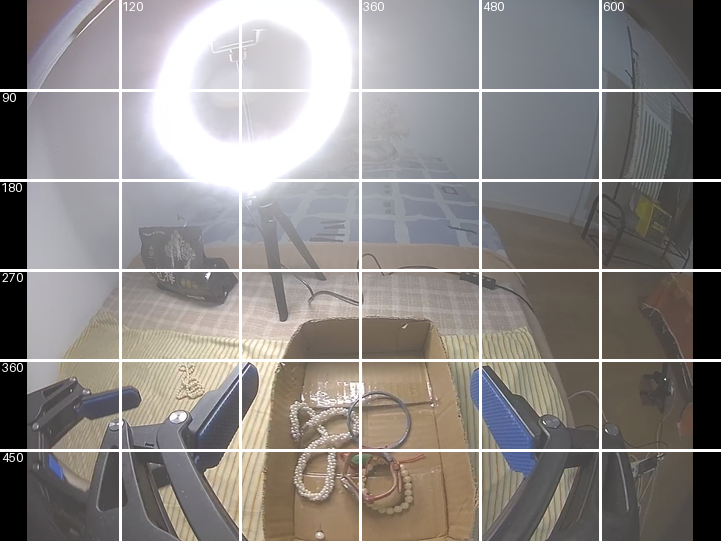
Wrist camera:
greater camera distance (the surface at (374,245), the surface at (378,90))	The surface at (378,90)
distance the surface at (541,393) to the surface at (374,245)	42.0 cm
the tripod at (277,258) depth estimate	36.5 cm
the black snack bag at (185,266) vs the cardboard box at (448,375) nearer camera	The cardboard box
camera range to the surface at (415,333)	30.8 cm
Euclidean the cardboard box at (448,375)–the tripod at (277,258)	28.1 cm
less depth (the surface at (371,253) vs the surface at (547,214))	The surface at (371,253)
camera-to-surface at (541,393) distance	26.0 cm
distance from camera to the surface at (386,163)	98.7 cm
